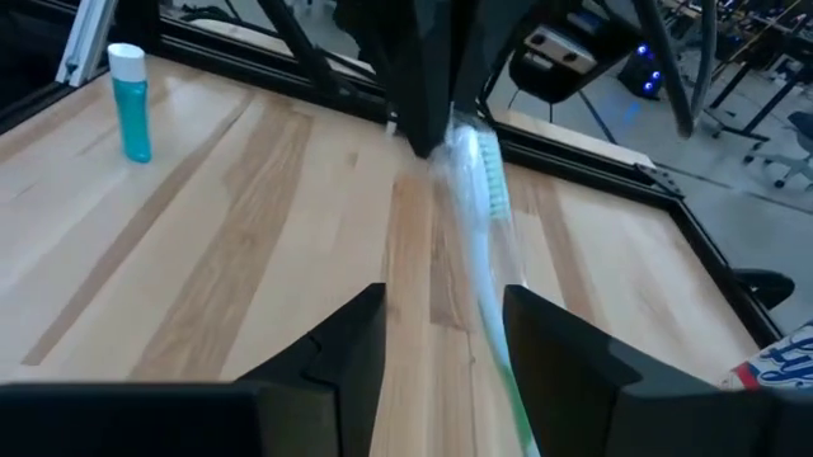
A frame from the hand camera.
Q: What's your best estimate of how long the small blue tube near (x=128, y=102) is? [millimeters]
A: 95
